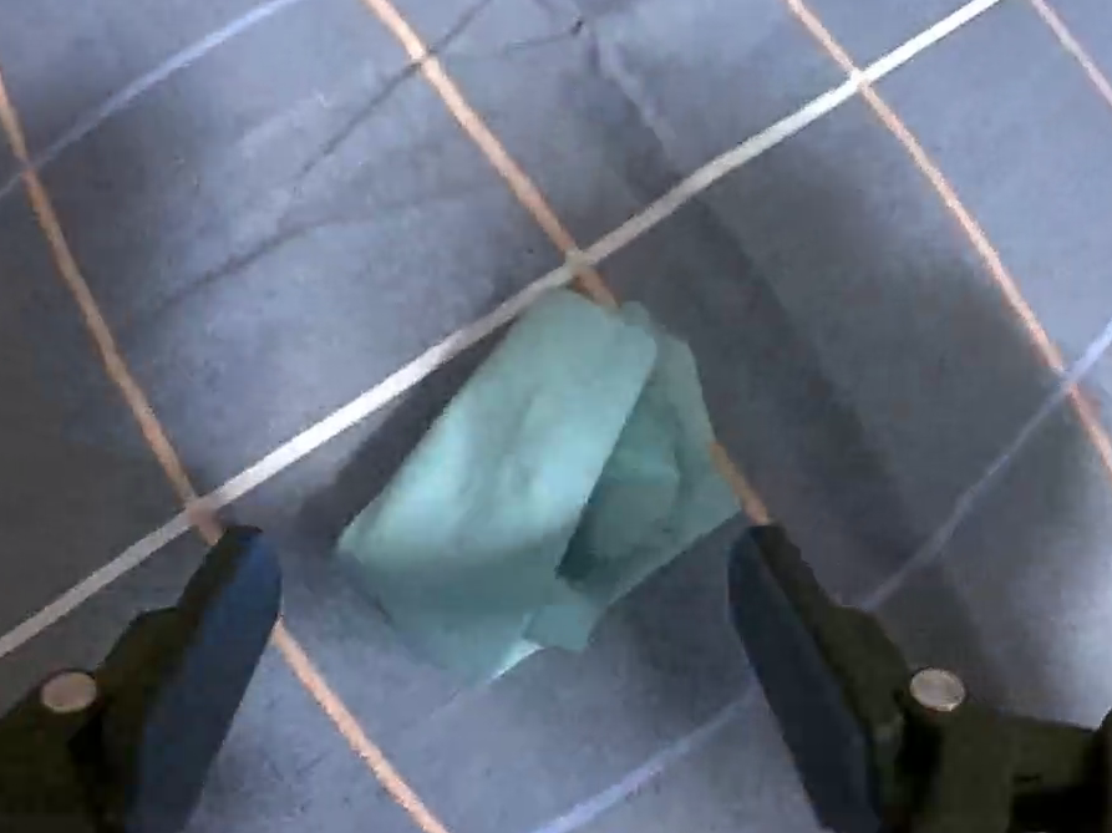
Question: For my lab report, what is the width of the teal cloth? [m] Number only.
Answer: 0.048

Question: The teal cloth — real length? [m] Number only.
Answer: 0.072

